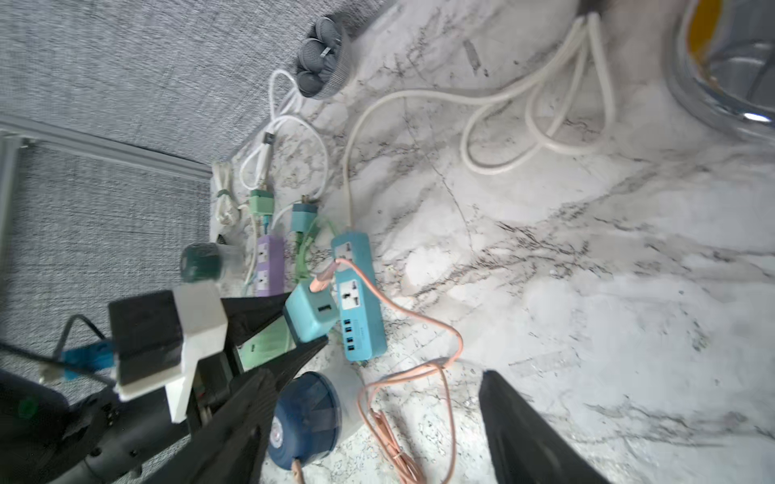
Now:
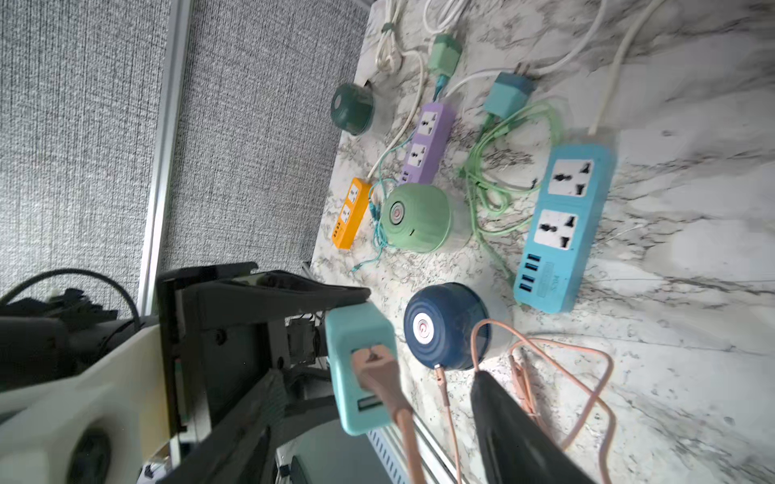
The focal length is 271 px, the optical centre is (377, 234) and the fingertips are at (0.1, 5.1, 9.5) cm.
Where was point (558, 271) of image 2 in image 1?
[361, 324]
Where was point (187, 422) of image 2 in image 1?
out of view
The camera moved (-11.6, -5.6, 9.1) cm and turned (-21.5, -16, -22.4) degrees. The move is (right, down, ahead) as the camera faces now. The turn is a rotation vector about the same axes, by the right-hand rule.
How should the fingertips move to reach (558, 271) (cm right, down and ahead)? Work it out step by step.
Same point in image 1: (361, 324)
Lens distortion: small
Corrected for the turn = (361, 324) rotated by (21.5, 16, 22.4) degrees = (423, 224)
Disparity in x = 423 - 558 = -135 px
Pixels from centre = 423 - 377 = 46 px
Depth = (focal length * move right - pixels from centre * move ahead) / disparity = (271 * (-11.6) - 46 * 9.1) / (-135) = (-3143.6 - 418.6) / (-135) = -3562.2 / (-135) = 26.4 cm
Right of the camera ~ 17.7 cm
Down from the camera ~ 3.4 cm
From the fingertips = (right, down, depth) - fingertips = (17.7, 3.4, 26.4) - (0.1, 5.1, 9.5) = (17.6, -1.7, 16.9) cm
Between the fingers? no
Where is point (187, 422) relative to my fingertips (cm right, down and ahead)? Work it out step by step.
Same point in image 1: out of view, so can't triangulate
Depth by eye ~ 12.9 cm
Right of the camera ~ -9.0 cm
Down from the camera ~ 8.4 cm
From the fingertips = (right, down, depth) - fingertips = (-9.0, 8.4, 12.9) - (0.1, 5.1, 9.5) = (-9.1, 3.3, 3.4) cm
Between the fingers? no
